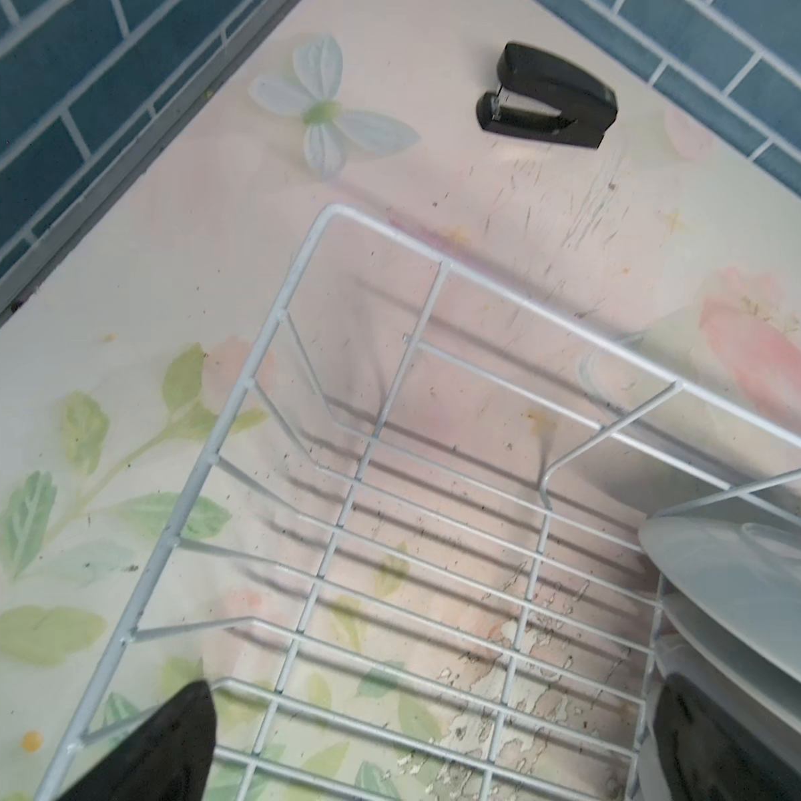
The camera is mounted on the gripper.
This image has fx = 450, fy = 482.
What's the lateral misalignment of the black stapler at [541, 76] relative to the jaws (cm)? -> The lateral move that lines the hand up with the black stapler at [541, 76] is 8.1 centimeters right.
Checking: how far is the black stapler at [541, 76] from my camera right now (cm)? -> The distance between the lens and the black stapler at [541, 76] is 31.5 centimeters.
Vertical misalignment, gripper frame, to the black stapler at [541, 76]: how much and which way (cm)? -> Aligning the fingers with the black stapler at [541, 76], as seen in the wrist camera, takes a vertical move of 15.8 centimeters up.
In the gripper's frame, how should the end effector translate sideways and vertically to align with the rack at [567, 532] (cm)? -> To line the gripper up with the rack at [567, 532] in its own frame, it should move 9.0 centimeters right and 9.5 centimeters down.
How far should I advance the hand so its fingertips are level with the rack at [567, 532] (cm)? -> Along the tool axis, the rack at [567, 532] sits beyond the tool tip by 17.2 centimeters.
